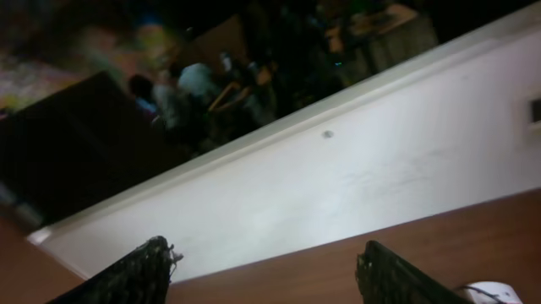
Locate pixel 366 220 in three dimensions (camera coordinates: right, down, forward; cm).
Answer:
(26.7, 18.9, 74.3)

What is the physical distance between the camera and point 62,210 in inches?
38.90

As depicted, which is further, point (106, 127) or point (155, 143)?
point (155, 143)

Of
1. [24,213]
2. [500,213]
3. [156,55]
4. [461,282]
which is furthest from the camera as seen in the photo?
[156,55]

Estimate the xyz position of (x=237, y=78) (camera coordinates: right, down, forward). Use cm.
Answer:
(-28.8, -69.9, 262.3)

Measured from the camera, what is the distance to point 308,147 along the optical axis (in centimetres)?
64.1

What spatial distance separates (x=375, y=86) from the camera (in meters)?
0.566

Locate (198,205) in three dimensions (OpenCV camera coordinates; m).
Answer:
(-0.198, 0.154, 0.779)

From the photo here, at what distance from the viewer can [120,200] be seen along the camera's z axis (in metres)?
0.810

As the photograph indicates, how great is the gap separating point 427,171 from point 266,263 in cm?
52.9

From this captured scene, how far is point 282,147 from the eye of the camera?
2.127 ft

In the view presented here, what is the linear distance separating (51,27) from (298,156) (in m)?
3.348

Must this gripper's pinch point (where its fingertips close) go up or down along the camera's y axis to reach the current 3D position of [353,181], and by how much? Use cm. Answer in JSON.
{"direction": "down", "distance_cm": 4.1}

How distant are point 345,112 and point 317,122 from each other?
0.205 feet

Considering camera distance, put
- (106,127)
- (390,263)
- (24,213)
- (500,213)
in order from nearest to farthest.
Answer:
1. (390,263)
2. (500,213)
3. (24,213)
4. (106,127)

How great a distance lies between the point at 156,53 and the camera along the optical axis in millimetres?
3925

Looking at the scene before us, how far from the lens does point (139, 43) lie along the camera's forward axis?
3739 mm

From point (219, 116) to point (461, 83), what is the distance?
6.765 feet

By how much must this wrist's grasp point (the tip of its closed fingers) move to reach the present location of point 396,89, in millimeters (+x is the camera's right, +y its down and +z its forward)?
(260, -160, 455)

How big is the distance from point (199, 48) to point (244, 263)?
3.268m

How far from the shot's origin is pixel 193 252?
0.897m

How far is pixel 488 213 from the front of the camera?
644 mm

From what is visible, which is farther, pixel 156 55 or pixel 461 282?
pixel 156 55

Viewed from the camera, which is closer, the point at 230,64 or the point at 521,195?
the point at 521,195

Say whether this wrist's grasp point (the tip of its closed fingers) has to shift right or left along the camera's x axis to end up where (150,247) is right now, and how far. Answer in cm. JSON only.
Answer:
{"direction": "left", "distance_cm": 3.5}

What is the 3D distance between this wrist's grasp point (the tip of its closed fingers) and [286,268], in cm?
77.0

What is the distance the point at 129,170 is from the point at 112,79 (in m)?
0.519
